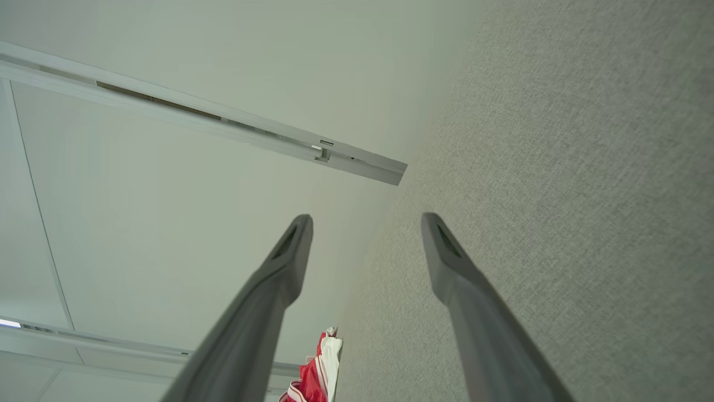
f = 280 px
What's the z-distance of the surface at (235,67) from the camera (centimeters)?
About 62.5cm.
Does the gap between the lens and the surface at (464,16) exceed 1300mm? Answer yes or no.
No.
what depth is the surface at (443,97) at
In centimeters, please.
About 38.7cm.
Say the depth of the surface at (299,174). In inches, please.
About 30.6in.
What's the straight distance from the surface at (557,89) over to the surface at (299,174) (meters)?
About 0.661m.
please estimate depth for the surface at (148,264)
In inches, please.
About 35.6in.
